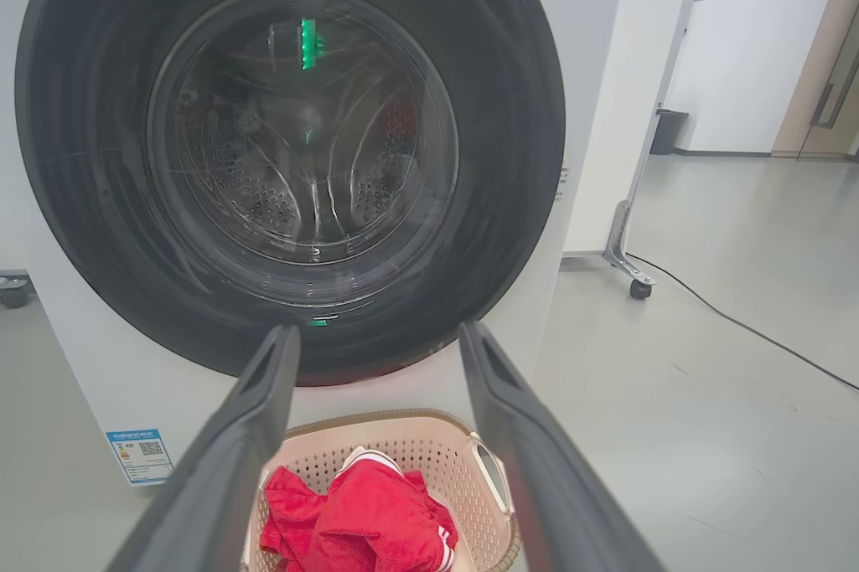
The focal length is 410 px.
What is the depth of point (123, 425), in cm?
50.0
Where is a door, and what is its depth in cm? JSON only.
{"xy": [292, 162], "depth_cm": 42.8}
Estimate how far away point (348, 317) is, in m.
0.44
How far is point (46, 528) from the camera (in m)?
0.53
